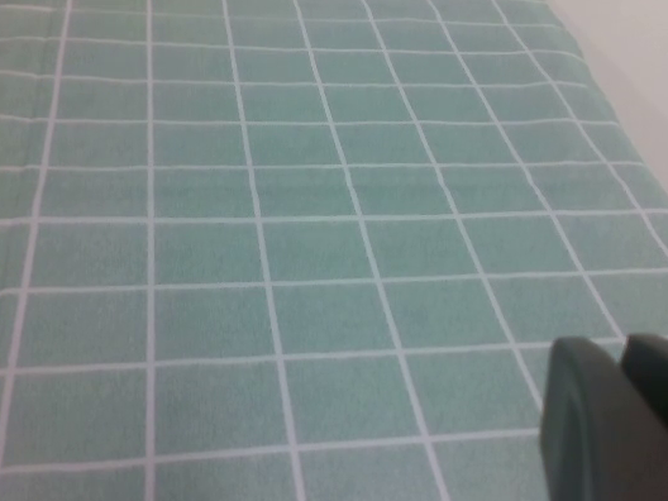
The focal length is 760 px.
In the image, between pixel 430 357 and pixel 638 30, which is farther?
pixel 638 30

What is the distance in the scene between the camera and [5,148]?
35.9 centimetres

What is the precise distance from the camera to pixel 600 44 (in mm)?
614

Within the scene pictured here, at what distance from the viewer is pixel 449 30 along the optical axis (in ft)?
1.694

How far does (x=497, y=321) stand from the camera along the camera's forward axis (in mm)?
326

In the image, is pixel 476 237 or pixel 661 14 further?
pixel 661 14

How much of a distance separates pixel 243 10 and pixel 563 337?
0.297 metres

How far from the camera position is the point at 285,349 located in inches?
11.65

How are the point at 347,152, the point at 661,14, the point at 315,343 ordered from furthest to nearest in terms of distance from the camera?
the point at 661,14, the point at 347,152, the point at 315,343

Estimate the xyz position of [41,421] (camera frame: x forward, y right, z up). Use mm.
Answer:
(258, -99, -58)

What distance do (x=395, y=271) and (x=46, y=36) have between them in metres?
0.254

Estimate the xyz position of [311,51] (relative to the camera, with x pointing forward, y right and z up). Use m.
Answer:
(0.467, -0.014, 0.122)

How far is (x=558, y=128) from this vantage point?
44.6cm

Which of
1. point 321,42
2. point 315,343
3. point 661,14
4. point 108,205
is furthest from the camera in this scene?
point 661,14

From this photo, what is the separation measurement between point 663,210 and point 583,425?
0.334 m

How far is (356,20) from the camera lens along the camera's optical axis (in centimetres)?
50.6

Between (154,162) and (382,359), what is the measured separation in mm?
152

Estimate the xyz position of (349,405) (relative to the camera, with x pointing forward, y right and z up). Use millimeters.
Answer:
(282, 6, -57)

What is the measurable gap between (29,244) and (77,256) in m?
0.021

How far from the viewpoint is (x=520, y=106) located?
0.458 m

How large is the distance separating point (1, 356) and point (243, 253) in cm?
10.5

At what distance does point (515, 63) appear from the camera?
0.496 m

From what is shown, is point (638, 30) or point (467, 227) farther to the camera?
point (638, 30)
